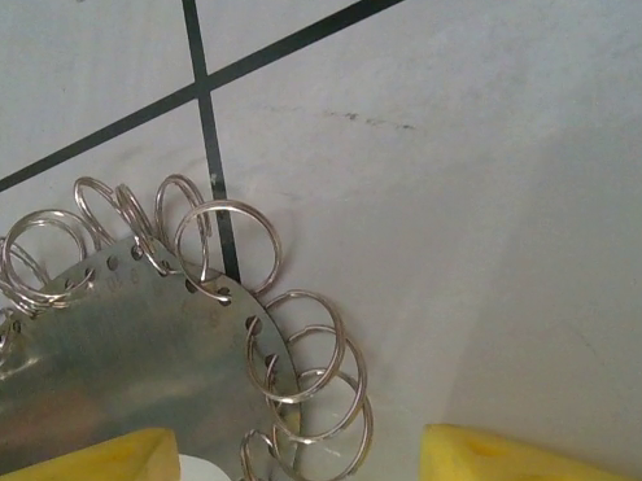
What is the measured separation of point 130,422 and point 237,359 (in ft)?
0.133

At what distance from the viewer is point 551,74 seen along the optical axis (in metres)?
0.086

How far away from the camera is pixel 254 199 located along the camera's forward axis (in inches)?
4.44

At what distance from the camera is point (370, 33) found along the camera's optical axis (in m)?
0.101

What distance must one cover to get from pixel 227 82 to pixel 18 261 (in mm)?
91

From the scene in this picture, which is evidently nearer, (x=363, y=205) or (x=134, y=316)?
(x=363, y=205)

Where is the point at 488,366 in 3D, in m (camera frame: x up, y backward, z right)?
(-0.022, -0.089, 0.029)

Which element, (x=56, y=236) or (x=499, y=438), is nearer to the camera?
(x=499, y=438)

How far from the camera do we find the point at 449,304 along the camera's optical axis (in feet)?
0.303

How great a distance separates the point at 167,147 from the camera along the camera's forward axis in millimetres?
125

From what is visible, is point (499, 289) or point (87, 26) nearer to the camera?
point (499, 289)

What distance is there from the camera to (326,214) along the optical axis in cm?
10.5

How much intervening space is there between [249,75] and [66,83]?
65mm

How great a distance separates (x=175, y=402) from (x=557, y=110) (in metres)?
0.101

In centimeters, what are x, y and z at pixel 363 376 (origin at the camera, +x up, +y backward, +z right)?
(-2.7, -10.0, 0.8)

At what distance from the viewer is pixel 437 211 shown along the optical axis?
94 millimetres

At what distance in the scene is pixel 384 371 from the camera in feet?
0.320
